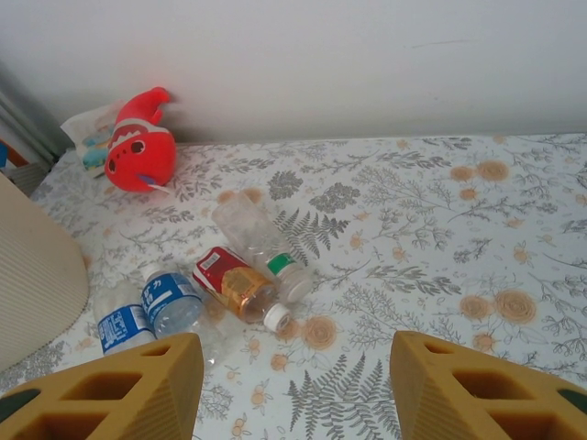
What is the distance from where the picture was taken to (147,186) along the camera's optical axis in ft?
1.994

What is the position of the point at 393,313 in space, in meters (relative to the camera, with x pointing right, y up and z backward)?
(0.114, -0.108, -0.416)

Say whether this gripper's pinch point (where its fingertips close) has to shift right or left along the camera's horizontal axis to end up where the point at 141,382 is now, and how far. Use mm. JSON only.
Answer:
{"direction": "left", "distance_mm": 29}

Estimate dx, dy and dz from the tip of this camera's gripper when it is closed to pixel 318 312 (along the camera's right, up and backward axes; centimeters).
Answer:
(2.9, -7.9, -34.4)

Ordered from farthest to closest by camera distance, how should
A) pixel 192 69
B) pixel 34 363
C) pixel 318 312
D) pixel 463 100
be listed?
pixel 192 69 → pixel 463 100 → pixel 34 363 → pixel 318 312

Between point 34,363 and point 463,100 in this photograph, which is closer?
point 34,363

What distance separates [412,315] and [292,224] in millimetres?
209

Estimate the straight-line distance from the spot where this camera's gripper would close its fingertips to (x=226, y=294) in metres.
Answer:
0.343

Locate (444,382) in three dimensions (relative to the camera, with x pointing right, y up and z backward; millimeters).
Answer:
(28, -30, -66)

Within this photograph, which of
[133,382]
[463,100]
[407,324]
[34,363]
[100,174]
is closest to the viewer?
[133,382]

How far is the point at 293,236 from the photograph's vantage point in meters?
0.515

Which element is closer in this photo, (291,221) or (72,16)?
(291,221)

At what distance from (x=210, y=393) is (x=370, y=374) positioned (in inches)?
7.12

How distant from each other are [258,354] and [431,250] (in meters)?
0.247

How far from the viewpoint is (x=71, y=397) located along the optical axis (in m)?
0.064

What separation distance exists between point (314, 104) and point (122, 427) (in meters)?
0.626

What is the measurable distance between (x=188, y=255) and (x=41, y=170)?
20.72 inches

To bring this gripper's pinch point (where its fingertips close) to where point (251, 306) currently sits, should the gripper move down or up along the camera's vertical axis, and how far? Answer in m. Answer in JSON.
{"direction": "down", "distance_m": 0.065}

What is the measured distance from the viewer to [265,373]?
1.338ft

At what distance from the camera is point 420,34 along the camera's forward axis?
1.650 feet

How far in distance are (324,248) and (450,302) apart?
16.9 centimetres

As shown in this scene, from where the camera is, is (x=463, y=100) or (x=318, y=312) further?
(x=463, y=100)

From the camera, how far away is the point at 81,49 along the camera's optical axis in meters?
0.644

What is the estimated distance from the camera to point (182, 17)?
556 mm

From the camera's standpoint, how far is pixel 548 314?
37.6 centimetres

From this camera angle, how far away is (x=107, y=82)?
0.693 metres

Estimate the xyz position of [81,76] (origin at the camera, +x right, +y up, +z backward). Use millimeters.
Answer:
(-415, 278, -697)
